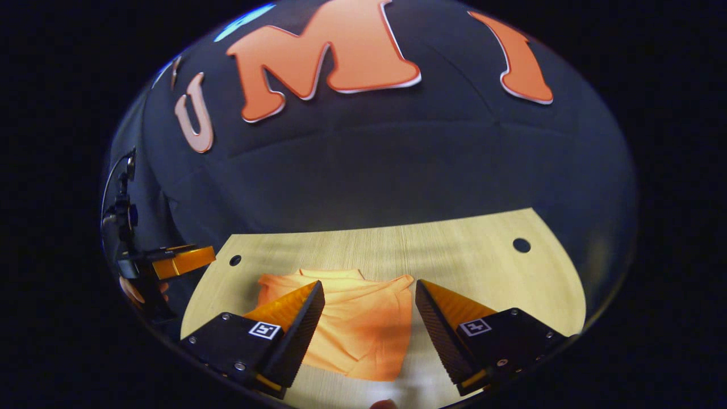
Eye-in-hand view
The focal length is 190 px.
Operator: Figure out whether the surface at <441, 338> or the surface at <387, 74> is nearer the camera. Use a full sentence.
Robot: When the surface at <387, 74> and the surface at <441, 338> are compared by distance to the camera, the closer is the surface at <441, 338>.
Operator: I need the actual distance from the surface at <441, 338> to the surface at <387, 74>, not the on-screen one. No need to be exact. Use a full sentence.
Robot: As the crow flies, the surface at <441, 338> to the surface at <387, 74> is 357 millimetres.
Operator: checking depth order, the surface at <479, 275> or the surface at <510, 239> nearer the camera? Use a full sentence.
Robot: Of the two, the surface at <479, 275> and the surface at <510, 239>, the one nearest the camera is the surface at <479, 275>.
Operator: How distant is the surface at <479, 275> from the surface at <315, 291>? No need to be exact. Use a full sentence.
Robot: The Euclidean distance from the surface at <315, 291> to the surface at <479, 275> measures 326 millimetres.
Operator: Work out how far the surface at <315, 291> is from the camera's viewpoint. No need to be exact. Use a full sentence.
Robot: The depth of the surface at <315, 291> is 125 millimetres.
Operator: Is the surface at <463, 213> less than 300 millimetres away from where the picture was taken?
Robot: no
